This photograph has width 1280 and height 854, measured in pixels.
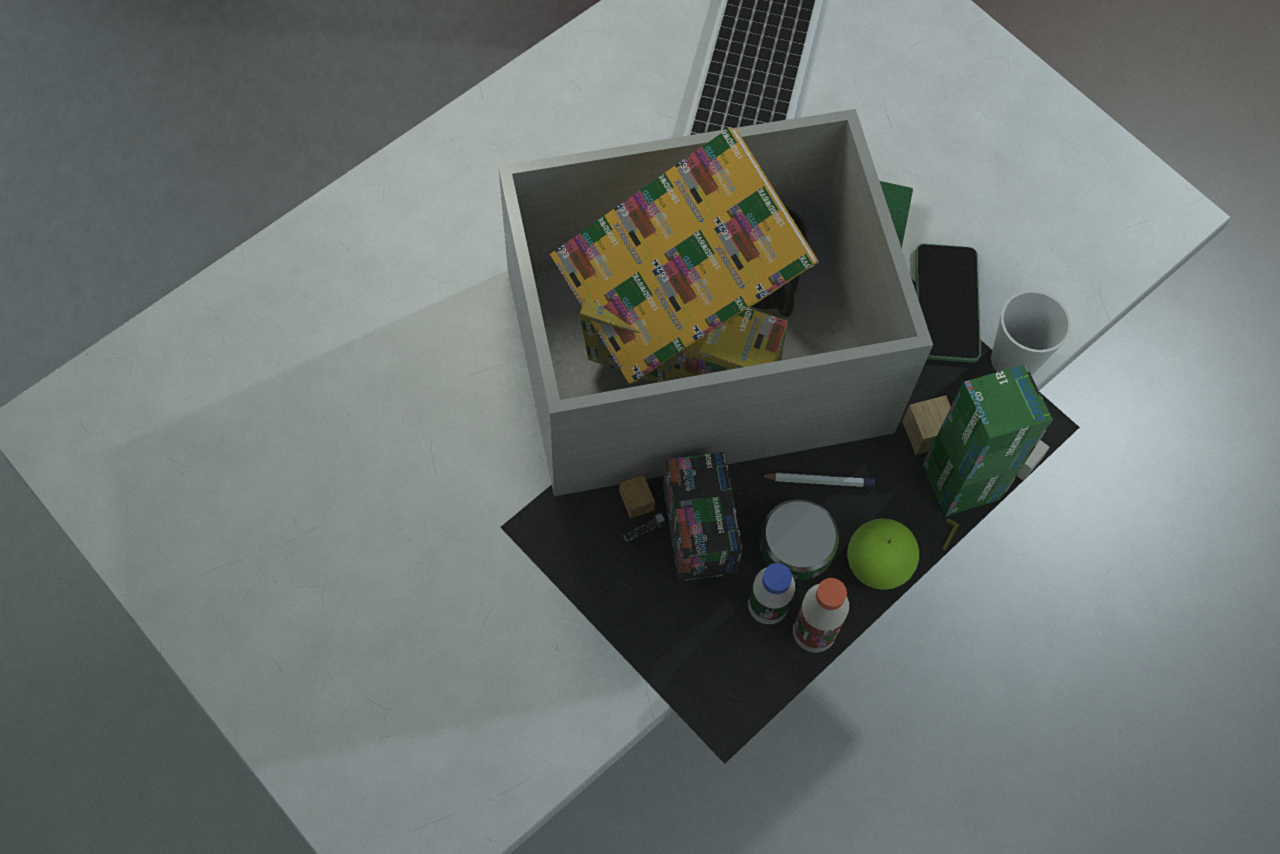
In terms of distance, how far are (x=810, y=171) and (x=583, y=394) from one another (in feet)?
1.204

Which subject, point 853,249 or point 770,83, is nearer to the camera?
point 853,249

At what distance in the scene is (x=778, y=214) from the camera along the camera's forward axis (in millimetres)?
1572

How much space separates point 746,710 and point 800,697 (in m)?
0.746

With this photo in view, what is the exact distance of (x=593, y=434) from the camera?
5.313 feet

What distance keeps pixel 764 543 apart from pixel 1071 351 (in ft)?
1.509

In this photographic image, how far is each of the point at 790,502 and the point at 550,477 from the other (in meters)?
0.271

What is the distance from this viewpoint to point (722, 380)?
5.158ft

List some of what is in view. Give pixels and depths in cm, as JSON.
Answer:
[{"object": "can", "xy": [799, 538], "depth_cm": 170.1}, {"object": "bolt", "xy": [646, 527], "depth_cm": 172.6}]

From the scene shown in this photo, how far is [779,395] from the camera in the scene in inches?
64.18

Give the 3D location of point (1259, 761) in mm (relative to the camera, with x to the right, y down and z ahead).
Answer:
(941, 508, 2361)

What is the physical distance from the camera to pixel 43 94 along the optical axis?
2800mm

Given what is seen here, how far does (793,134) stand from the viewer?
5.625ft

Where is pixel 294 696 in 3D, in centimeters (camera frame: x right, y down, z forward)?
(-36.6, 28.6, 164.6)

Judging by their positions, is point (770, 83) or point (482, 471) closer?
point (482, 471)

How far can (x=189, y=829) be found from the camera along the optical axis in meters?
2.269

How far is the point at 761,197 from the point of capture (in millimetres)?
1576
